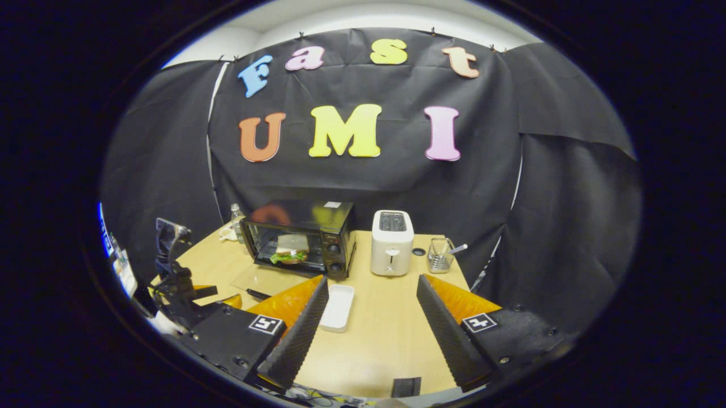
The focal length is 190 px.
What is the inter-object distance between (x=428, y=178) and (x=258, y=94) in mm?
1049

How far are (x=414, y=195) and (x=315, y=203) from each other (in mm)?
447

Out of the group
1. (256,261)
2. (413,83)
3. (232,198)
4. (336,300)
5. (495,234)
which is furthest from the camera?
(232,198)

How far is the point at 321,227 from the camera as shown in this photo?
46.7 cm

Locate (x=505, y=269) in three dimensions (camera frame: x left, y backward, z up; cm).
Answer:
(-72.1, -67.6, -35.7)

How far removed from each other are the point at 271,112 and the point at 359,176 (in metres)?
0.635

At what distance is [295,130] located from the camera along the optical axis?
2.610 ft

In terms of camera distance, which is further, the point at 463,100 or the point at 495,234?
the point at 495,234

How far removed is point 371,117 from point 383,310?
33.08 inches

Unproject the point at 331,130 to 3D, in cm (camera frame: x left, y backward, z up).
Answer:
(16.0, -78.4, 42.1)

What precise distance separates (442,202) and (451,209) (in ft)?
0.203

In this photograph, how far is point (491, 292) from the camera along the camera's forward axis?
2.414 ft

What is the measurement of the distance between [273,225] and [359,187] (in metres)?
0.476

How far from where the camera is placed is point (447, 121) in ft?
2.191

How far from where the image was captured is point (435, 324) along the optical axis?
8.5 cm

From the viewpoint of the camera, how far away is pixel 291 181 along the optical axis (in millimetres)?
885

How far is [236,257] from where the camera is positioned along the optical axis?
58.2 cm

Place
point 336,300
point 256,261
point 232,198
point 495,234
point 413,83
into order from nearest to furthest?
point 336,300 → point 256,261 → point 413,83 → point 495,234 → point 232,198

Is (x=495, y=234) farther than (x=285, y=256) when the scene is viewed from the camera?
Yes

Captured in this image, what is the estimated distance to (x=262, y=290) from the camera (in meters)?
0.442

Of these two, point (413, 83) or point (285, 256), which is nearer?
point (285, 256)

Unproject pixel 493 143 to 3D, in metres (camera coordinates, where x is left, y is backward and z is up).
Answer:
(-0.607, -0.651, 0.348)

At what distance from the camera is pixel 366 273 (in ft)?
1.776
